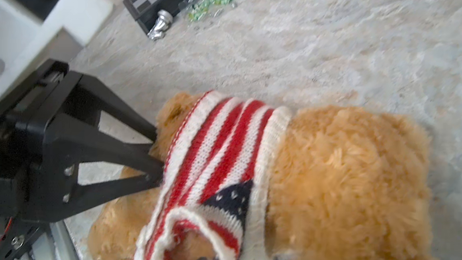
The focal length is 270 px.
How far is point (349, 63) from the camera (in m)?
0.31
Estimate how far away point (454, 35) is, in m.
0.28
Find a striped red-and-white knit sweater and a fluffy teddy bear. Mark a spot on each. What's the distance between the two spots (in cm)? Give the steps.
Striped red-and-white knit sweater: pixel (230, 134), depth ≈ 17.6 cm
Fluffy teddy bear: pixel (347, 210), depth ≈ 14.1 cm
Offset across the image ≈ 7.2 cm
Depth offset = 17.6 - 14.1 = 3.5 cm
Straight-line distance = √(offset across the image² + depth offset²) = √(7.2² + 3.5²) = 8.0 cm
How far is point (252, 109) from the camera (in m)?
0.19
